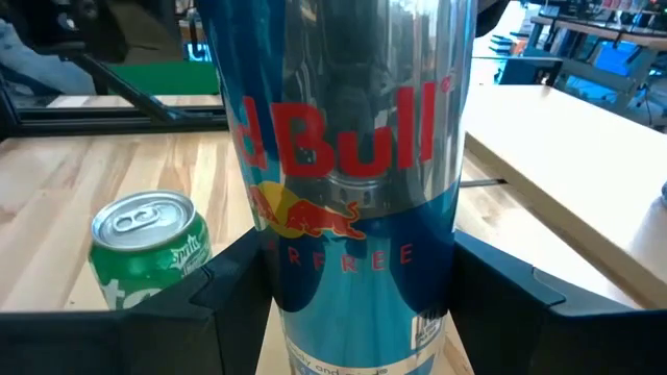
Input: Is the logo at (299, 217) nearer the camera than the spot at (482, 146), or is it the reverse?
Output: The logo at (299, 217) is nearer.
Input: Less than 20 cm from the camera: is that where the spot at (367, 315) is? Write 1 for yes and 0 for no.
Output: 1
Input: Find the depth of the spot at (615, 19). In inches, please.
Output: The camera is 105 in from the spot at (615, 19).
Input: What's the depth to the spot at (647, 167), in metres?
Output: I'd estimate 0.25 m.
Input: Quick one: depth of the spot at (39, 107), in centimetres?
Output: 55 cm, roughly.
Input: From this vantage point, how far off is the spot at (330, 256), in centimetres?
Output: Looks like 7 cm.
